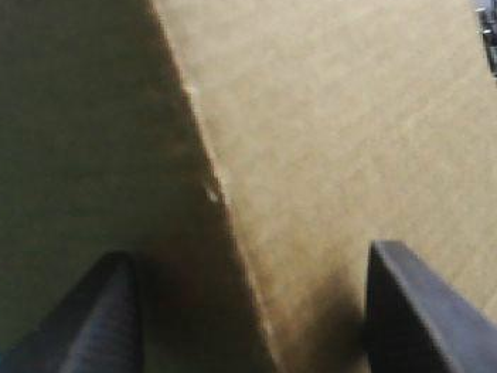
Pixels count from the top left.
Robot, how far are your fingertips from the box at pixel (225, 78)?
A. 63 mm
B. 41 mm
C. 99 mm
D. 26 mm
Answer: B.
